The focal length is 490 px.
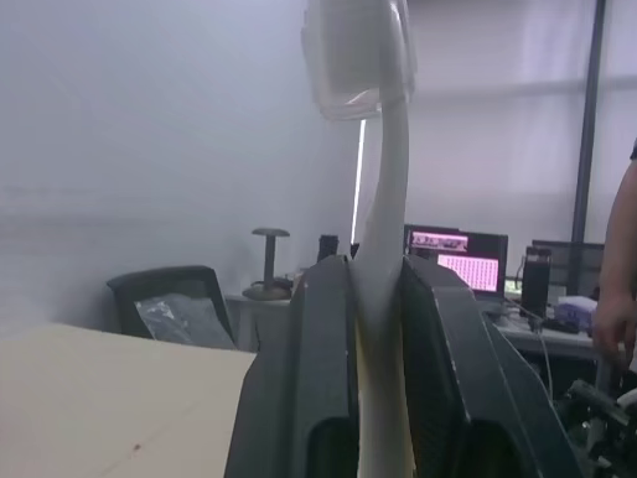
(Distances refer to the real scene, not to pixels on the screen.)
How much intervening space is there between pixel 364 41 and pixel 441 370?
7.3 centimetres

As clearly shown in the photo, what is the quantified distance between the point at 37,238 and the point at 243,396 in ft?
3.010

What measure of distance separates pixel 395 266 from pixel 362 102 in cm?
3.8

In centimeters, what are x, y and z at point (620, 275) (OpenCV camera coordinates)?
(56.1, 6.8, 87.9)

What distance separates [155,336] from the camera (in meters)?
1.073

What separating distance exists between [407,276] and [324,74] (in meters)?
0.050

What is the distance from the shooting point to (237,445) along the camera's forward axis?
0.199ft

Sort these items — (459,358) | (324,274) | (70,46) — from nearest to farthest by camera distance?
(459,358) < (324,274) < (70,46)

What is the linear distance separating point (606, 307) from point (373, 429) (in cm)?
95.2

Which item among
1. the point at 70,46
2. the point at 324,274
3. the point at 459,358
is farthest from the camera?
the point at 70,46

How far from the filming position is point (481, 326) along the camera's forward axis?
0.070 meters

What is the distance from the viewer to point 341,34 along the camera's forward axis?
106 mm

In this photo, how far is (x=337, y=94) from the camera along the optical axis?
0.107 meters

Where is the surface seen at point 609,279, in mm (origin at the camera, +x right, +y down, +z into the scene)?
(546, 76, 889)

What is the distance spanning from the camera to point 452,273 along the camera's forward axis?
87 millimetres

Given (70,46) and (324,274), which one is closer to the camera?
(324,274)

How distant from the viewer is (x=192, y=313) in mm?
1129

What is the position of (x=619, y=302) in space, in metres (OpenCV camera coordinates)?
(0.553, 0.118, 0.868)

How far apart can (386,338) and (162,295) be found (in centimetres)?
107.0

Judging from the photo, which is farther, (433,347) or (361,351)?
(361,351)

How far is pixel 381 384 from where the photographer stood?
0.089 m

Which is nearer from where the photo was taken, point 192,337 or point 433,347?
point 433,347

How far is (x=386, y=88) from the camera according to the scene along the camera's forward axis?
4.01 inches
